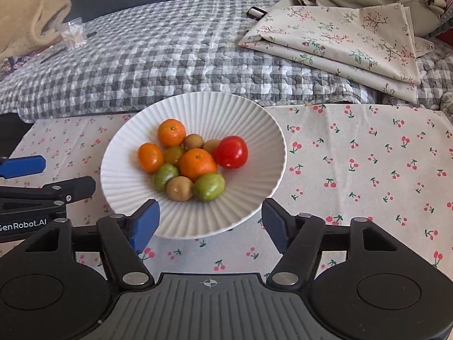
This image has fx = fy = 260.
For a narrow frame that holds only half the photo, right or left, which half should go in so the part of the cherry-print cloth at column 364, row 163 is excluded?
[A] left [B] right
[A]

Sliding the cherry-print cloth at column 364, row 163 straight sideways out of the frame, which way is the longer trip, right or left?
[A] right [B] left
[B]

